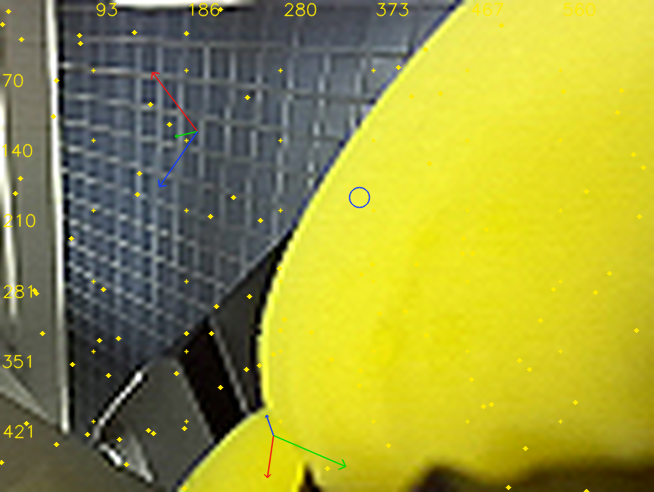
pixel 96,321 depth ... 97.1 cm.
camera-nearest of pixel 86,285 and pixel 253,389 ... Pixel 253,389.
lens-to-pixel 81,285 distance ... 98.0 cm.
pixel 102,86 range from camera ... 82.0 cm.
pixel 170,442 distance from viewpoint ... 42.0 cm.
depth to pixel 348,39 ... 55.5 cm.
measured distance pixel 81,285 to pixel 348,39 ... 78.8 cm.
